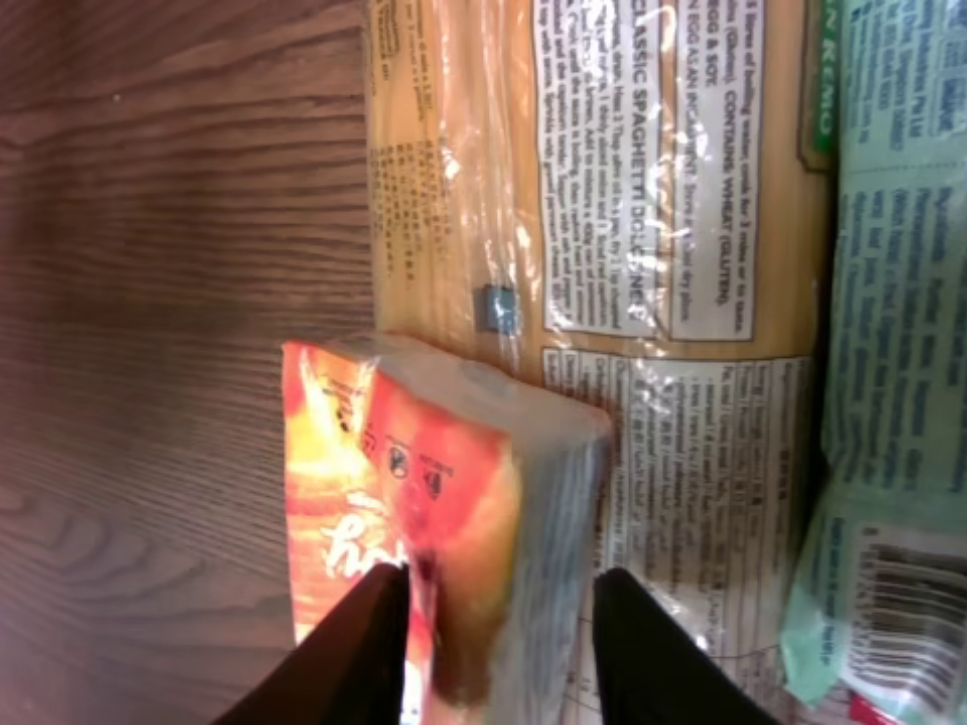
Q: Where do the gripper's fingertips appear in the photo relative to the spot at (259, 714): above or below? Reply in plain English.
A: In the photo, the gripper's fingertips are above the spot at (259, 714).
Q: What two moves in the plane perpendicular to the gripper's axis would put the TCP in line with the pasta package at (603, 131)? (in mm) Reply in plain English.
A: The gripper should go 14 mm right and 62 mm up.
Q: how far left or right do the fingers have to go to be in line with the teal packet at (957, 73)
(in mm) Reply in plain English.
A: Something like 55 mm right.
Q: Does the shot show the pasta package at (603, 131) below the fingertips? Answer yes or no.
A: No.
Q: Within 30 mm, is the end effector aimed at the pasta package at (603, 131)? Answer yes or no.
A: no
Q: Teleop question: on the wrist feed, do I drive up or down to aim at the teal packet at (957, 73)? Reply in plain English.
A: Up, in the camera frame.
